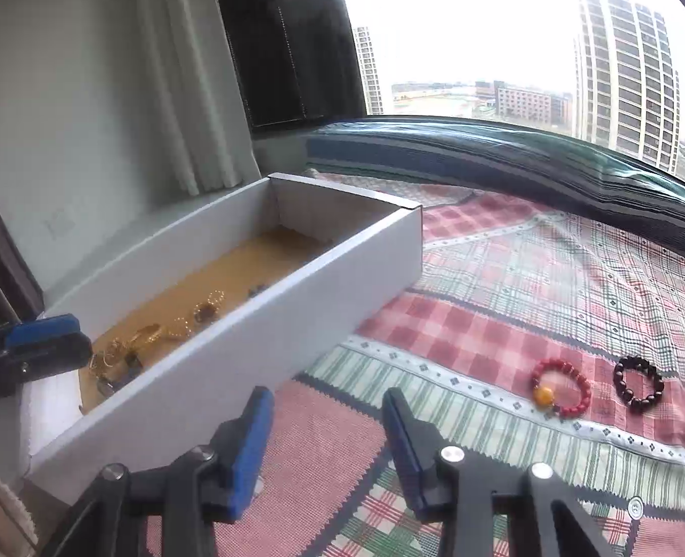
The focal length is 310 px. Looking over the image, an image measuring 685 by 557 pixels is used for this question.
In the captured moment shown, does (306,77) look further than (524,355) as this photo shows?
Yes

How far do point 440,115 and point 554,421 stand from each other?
727mm

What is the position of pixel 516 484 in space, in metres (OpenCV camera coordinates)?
(0.047, 0.052, 0.059)

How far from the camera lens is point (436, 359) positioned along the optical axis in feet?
0.945

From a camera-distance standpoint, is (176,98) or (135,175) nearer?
(176,98)

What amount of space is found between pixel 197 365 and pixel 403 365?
0.613ft

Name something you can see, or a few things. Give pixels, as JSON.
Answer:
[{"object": "red bead bracelet", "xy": [545, 394]}, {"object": "dark bead bracelet", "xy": [623, 376]}]

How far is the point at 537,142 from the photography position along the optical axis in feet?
1.568

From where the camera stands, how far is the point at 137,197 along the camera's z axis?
89.1 centimetres

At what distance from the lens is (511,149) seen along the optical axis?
0.503m

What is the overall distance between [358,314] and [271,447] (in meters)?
0.164

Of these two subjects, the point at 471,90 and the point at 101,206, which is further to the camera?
the point at 101,206

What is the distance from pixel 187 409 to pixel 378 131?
2.183 feet

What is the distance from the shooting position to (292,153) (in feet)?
2.727

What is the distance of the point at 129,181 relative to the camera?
0.847m

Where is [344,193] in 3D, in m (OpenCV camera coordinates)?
(0.004, -0.113, 0.406)

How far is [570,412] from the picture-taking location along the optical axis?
0.205m

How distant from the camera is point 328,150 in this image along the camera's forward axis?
2.462 feet
